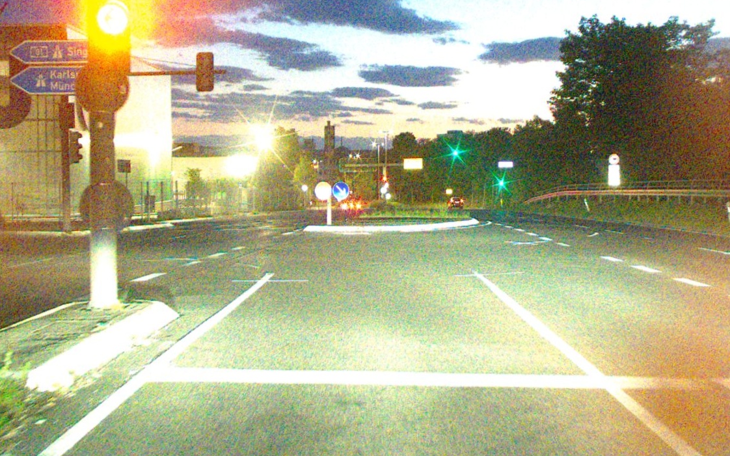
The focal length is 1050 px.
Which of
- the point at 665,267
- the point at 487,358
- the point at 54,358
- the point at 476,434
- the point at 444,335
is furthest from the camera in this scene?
the point at 665,267

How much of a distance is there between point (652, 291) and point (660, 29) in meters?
52.5

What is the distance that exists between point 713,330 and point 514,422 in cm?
532

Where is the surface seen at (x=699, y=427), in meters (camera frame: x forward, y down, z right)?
(6.66, 1.21, 2.13)

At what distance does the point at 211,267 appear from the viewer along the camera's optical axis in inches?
785

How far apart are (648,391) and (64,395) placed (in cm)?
425

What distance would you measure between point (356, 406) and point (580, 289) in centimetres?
959

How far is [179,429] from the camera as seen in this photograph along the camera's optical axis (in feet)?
22.0

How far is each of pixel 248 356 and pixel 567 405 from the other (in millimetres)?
3087

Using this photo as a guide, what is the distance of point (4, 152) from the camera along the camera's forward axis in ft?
220

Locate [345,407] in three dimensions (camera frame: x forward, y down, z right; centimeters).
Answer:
(723, 117, -13)

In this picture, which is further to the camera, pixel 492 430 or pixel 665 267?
pixel 665 267

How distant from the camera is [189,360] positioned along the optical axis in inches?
358

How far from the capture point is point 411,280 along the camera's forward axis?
57.4ft

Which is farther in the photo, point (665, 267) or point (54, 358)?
point (665, 267)

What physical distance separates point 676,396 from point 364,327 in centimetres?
440

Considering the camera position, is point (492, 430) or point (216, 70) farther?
point (216, 70)

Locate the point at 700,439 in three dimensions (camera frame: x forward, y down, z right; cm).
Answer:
(635, 122, 203)

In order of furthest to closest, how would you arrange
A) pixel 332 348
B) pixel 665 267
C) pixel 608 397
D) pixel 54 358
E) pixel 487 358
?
1. pixel 665 267
2. pixel 332 348
3. pixel 487 358
4. pixel 54 358
5. pixel 608 397

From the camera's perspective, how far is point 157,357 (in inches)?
363

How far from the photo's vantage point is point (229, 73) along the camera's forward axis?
126ft

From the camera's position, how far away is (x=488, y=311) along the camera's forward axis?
43.2 ft

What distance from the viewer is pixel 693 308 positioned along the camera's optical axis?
1359cm
